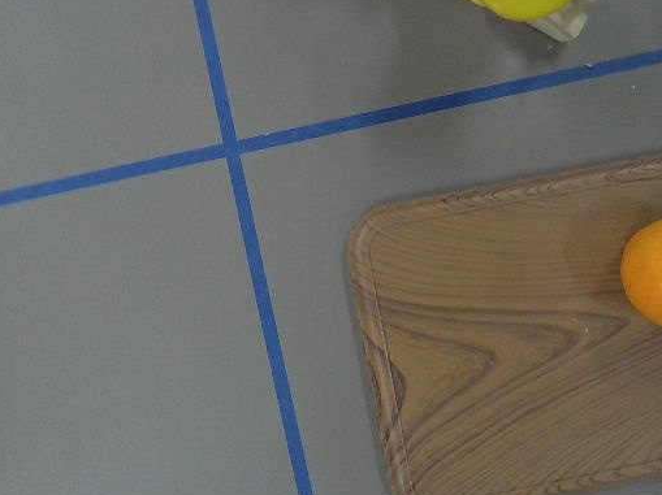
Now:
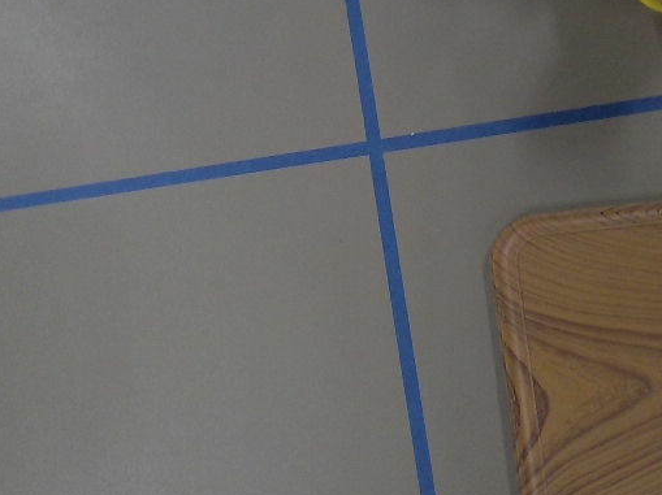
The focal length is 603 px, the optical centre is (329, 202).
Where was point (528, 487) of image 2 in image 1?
[393, 465]
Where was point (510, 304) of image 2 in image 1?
[364, 292]
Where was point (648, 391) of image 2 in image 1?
[493, 363]
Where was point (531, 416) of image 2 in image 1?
[389, 396]
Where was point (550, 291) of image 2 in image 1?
[401, 277]
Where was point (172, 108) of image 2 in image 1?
[22, 119]
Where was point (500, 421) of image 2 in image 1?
[364, 403]
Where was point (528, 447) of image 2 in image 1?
[390, 427]
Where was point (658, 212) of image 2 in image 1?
[495, 196]
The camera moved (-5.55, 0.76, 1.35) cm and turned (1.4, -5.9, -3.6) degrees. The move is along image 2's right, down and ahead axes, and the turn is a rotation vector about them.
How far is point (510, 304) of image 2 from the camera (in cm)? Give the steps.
Match in image 1: (364, 292)
Lens distortion: small
With the camera's turn undone = (364, 292) rotated by (-1.4, 5.9, 3.6) degrees = (421, 312)
Shift in x = 421 - 510 = -89 px
Pixels from centre = 421 - 329 = 92 px
Depth = (focal length * move right - pixels from centre * move ahead) / shift = (603 * (-5.55) - 92 * 1.35) / (-89) = (-3346.65 - 124.2) / (-89) = -3470.85 / (-89) = 39.0 cm
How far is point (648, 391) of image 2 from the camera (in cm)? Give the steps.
Match in image 1: (493, 363)
Lens distortion: small
With the camera's turn undone = (493, 363) rotated by (-1.4, 5.9, 3.6) degrees = (552, 397)
Shift in x = 552 - 648 = -96 px
Pixels from centre = 552 - 329 = 223 px
Depth = (focal length * move right - pixels from centre * move ahead) / shift = (603 * (-5.55) - 223 * 1.35) / (-96) = (-3346.65 - 301.05) / (-96) = -3647.7 / (-96) = 38.0 cm
